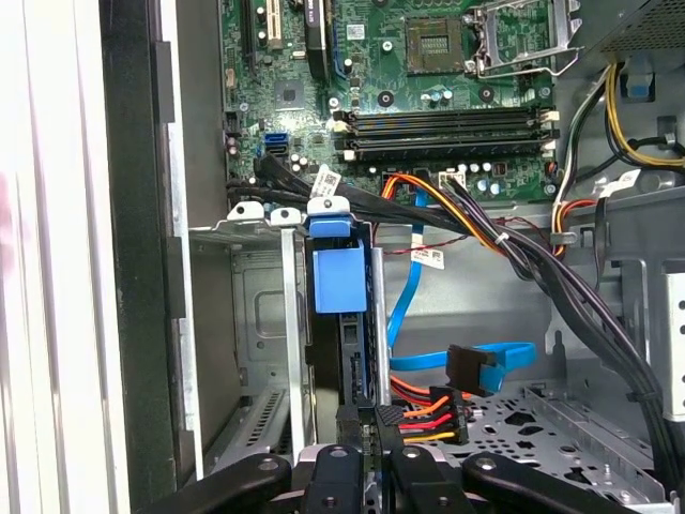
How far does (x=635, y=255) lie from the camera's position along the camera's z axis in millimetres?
236

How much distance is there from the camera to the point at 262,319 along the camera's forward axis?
0.330 metres

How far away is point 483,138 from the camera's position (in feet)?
1.002

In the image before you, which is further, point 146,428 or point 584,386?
point 584,386

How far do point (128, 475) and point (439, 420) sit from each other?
125 mm

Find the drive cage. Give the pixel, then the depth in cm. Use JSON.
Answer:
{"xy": [242, 225], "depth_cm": 18.5}

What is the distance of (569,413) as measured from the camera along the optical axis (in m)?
0.290

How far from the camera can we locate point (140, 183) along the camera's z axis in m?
0.159

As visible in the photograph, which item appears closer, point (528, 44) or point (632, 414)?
point (632, 414)

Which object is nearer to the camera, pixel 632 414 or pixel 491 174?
pixel 632 414

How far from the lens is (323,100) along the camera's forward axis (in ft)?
1.035

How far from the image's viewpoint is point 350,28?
315 millimetres

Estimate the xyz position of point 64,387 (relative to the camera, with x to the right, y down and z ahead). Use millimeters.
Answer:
(-221, 101, 338)

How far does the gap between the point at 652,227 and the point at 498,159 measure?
118 millimetres

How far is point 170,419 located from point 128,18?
152mm

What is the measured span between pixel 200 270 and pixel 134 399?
0.101 meters

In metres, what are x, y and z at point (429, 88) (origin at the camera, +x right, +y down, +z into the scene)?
(0.067, -0.129, 0.315)

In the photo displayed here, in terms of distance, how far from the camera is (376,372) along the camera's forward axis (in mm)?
188
